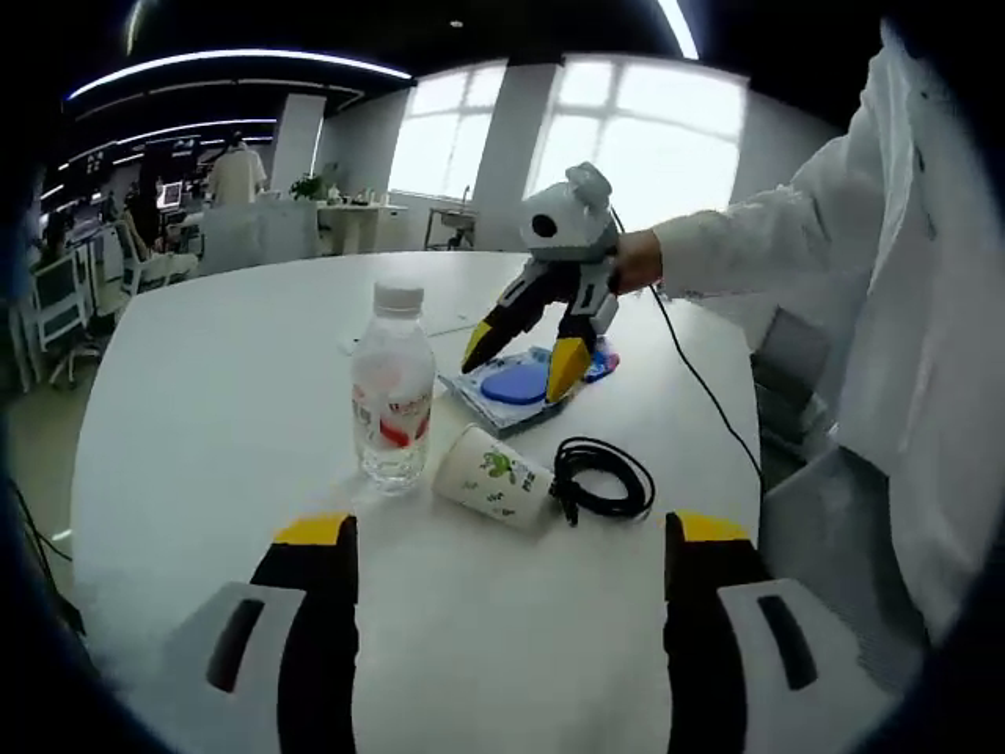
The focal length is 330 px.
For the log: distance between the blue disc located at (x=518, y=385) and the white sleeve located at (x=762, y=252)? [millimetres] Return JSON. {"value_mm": 341}
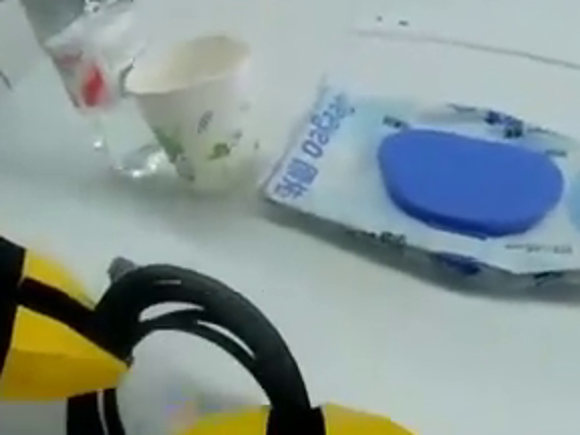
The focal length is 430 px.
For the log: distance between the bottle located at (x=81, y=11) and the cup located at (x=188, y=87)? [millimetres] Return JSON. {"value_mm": 87}
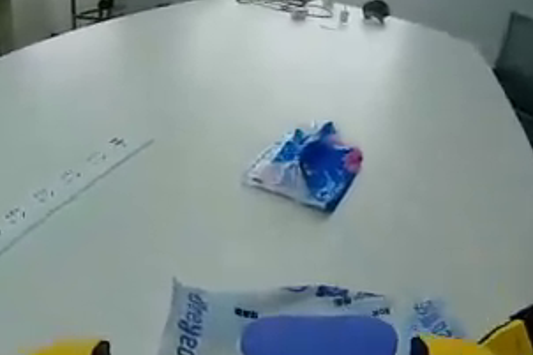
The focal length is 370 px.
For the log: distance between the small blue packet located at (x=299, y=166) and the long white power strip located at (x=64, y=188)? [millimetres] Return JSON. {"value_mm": 258}
